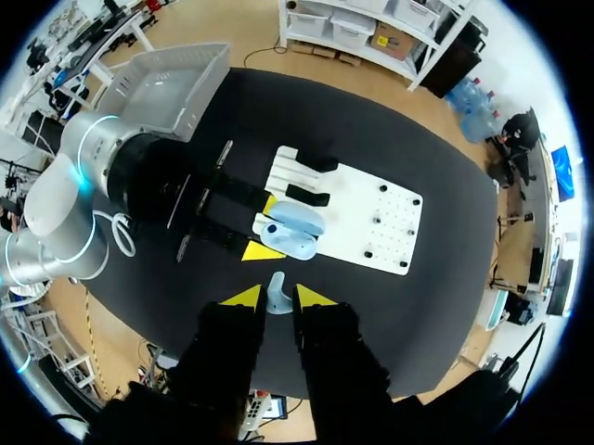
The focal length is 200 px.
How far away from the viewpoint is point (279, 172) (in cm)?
32.3

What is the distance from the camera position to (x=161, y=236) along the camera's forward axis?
1.062ft

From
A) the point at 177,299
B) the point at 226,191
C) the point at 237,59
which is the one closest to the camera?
the point at 226,191

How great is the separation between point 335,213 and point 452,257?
1.010 feet

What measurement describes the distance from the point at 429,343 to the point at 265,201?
0.498m

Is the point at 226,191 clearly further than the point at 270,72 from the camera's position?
No

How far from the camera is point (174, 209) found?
157mm

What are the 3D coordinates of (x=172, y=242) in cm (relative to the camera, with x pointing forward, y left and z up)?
(32.3, 21.2, -4.9)

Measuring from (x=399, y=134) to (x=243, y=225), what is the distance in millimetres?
363

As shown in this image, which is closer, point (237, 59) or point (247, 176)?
point (247, 176)

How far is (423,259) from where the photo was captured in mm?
316

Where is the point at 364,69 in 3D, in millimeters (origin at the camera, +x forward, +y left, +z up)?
(1180, -648, 1216)

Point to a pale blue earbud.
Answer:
(276, 290)

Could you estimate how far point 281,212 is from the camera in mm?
158

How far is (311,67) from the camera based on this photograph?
118.0cm

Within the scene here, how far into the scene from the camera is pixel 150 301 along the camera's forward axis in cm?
31.5

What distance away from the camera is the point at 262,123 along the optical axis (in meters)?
0.340

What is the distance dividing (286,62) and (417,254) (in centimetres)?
156.4
